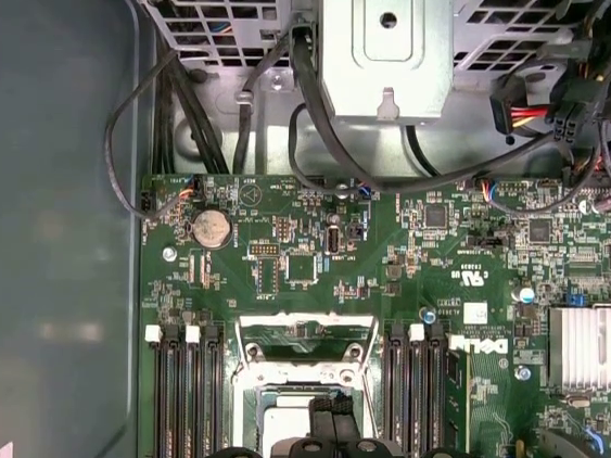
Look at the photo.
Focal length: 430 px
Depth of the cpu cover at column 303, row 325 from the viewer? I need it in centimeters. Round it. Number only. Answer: 23
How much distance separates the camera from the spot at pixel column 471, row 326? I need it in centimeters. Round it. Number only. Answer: 24
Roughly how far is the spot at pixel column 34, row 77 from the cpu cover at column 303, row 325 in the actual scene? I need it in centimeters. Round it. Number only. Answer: 17
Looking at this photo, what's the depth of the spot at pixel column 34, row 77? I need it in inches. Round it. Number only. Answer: 6
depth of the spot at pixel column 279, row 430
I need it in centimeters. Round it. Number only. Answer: 22
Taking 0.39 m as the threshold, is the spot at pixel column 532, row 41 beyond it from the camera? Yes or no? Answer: no
